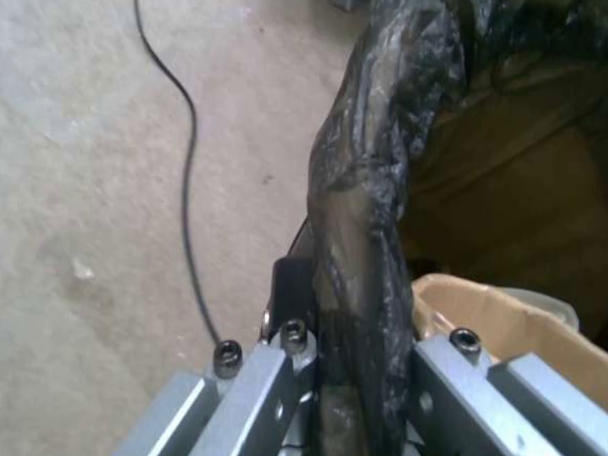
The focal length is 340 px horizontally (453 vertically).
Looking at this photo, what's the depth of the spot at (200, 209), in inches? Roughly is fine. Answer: 18 inches.
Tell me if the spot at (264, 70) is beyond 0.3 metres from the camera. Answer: Yes.
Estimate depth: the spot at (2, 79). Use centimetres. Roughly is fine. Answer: 47 centimetres.
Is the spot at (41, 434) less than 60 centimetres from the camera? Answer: Yes.
